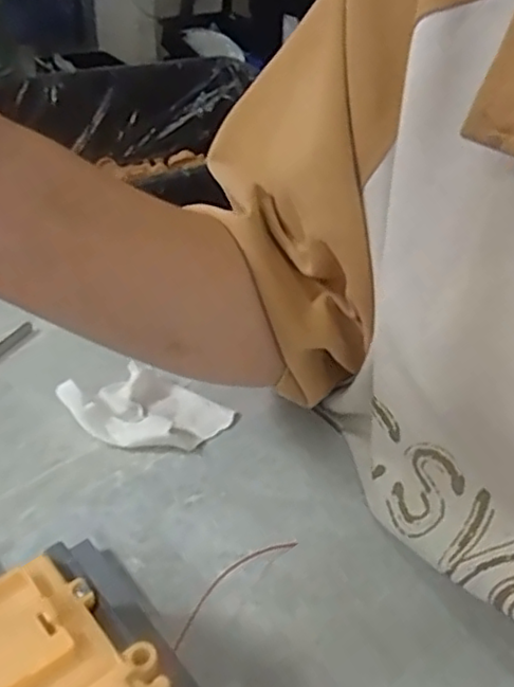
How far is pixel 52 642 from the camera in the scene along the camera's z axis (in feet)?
0.68

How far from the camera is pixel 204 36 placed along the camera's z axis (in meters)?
2.21

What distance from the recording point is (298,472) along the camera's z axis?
0.33 m

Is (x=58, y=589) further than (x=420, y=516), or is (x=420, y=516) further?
(x=420, y=516)

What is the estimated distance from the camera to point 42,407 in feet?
1.19

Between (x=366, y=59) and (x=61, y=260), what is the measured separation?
4.81 inches

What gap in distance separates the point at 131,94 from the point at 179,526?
3.123 feet

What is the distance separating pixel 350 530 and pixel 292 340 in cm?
9.2

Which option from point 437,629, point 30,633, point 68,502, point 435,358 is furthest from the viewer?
point 68,502

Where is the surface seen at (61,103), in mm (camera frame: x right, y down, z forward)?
(-294, -365, 1040)

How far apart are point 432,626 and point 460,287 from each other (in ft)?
0.47

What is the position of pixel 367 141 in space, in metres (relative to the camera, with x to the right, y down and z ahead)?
(0.040, -0.074, 0.241)

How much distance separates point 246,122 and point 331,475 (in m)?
0.17

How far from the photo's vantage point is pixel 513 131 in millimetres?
175

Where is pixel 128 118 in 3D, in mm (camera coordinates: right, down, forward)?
(-210, -373, 1123)

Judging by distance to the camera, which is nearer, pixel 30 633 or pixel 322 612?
pixel 30 633

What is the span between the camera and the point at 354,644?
0.27 m

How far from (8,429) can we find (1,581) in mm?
144

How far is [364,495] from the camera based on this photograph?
32.1 centimetres

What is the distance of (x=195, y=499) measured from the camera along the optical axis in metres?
0.32

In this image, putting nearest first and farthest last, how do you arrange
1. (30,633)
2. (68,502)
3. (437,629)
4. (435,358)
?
(30,633) → (435,358) → (437,629) → (68,502)

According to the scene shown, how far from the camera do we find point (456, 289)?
0.728 ft

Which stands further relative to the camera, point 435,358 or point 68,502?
point 68,502
